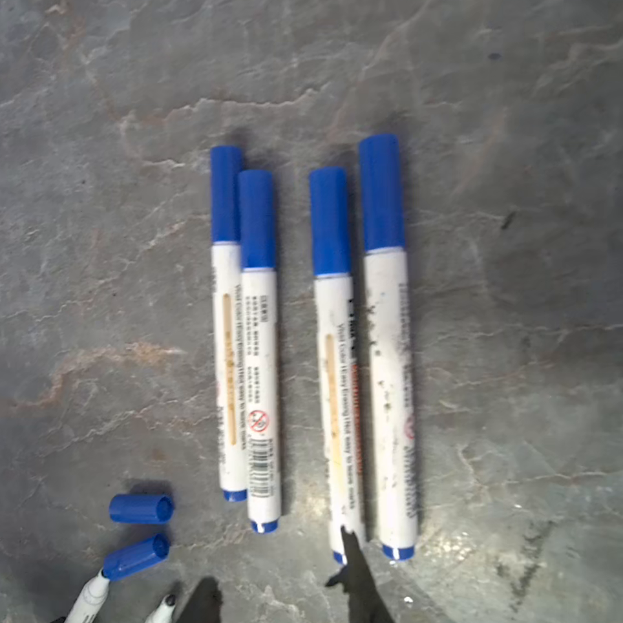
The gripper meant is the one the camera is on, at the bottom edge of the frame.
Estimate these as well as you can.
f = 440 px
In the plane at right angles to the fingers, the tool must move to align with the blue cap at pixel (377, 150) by 3.2 centimetres right and 7.9 centimetres up.
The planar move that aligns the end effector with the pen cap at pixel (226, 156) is 2.0 centimetres left and 7.6 centimetres up.
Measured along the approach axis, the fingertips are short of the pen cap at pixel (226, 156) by 12.0 centimetres.
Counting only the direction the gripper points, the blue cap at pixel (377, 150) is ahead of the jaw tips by 9.1 centimetres.
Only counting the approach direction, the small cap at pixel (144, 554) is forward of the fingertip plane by 9.4 centimetres.
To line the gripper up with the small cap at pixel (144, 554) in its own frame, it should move 6.9 centimetres left and 9.8 centimetres down.
